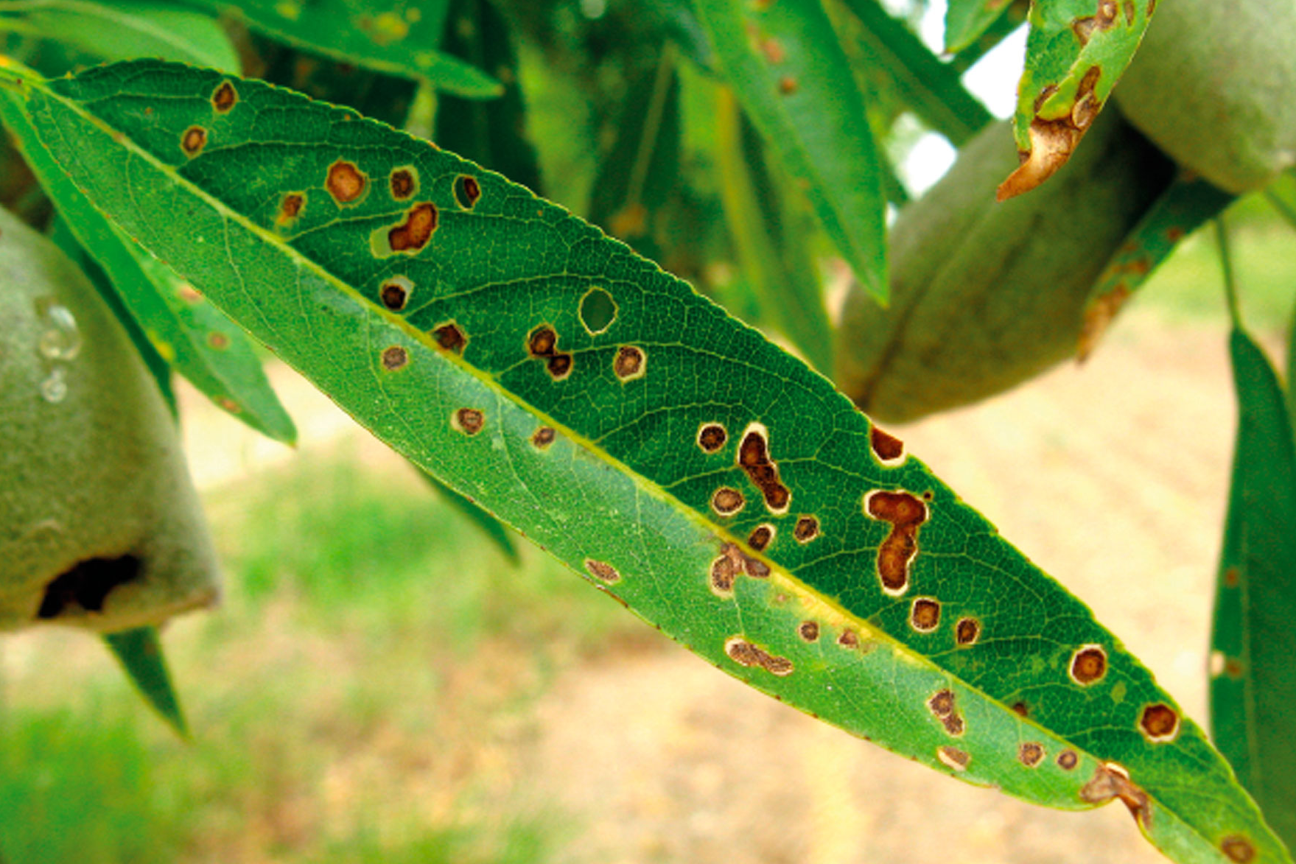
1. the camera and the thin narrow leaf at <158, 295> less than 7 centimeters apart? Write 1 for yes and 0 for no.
0
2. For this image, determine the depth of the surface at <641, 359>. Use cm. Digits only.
10.3
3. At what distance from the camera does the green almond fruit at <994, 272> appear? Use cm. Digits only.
15.1
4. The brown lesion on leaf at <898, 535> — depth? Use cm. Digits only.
10.2
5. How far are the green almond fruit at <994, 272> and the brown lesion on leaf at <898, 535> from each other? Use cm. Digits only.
5.5
